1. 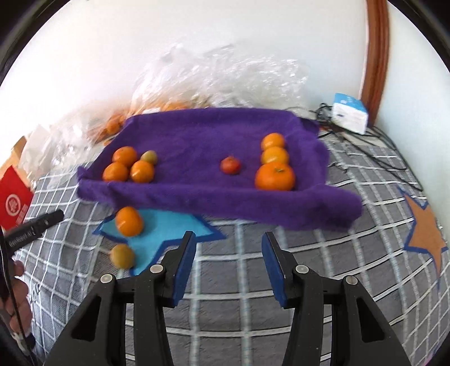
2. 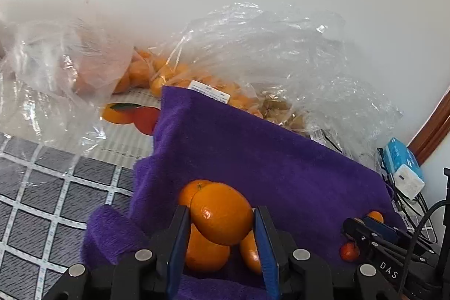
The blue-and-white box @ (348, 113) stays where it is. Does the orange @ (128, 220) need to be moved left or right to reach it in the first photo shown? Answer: right
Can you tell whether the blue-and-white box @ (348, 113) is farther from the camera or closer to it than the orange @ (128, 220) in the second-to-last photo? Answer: farther
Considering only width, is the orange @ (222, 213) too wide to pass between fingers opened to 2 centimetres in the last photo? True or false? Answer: True.
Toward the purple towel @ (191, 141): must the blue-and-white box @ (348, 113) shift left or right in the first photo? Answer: left
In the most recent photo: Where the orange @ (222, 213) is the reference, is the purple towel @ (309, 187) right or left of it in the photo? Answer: right
